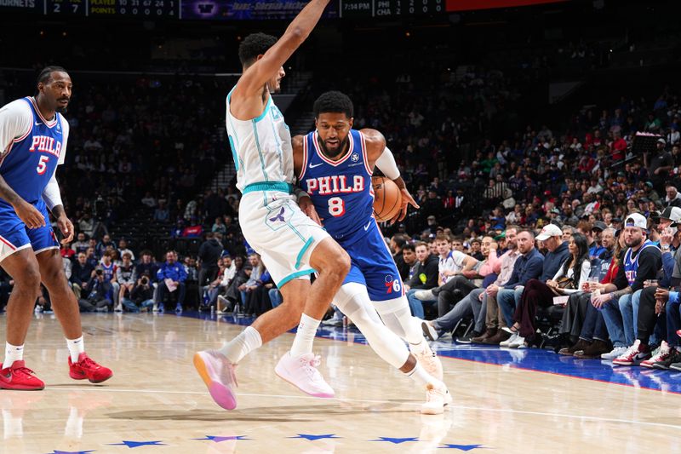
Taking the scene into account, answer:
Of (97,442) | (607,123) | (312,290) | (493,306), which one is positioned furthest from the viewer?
(607,123)

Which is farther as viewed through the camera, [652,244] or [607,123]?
[607,123]

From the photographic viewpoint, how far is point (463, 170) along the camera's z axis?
63.9ft

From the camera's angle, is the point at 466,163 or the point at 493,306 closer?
the point at 493,306

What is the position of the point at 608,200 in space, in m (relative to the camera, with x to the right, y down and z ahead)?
(4.08, -0.40, 12.80)

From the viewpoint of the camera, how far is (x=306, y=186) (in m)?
4.66

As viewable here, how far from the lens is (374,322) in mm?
4488

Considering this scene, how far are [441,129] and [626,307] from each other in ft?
49.3

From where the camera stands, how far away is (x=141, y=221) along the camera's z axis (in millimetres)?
21547

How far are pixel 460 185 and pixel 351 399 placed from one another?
44.4ft

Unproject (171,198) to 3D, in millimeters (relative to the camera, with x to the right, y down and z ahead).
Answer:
(-4514, -773, 22406)

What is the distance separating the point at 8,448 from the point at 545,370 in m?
4.47

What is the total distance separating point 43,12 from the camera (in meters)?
22.4

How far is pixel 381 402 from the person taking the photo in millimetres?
4750

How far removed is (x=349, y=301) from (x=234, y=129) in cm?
112

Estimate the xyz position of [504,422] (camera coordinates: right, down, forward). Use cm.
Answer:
(80, 96, 411)

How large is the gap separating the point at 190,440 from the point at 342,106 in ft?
6.30

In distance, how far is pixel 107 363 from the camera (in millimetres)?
6617

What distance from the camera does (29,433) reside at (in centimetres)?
365

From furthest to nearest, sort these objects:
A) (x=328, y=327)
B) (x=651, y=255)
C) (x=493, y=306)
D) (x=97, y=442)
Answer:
1. (x=328, y=327)
2. (x=493, y=306)
3. (x=651, y=255)
4. (x=97, y=442)

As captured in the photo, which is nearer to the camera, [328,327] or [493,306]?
[493,306]

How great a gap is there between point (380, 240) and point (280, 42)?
1.48 metres

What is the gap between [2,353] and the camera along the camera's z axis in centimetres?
725
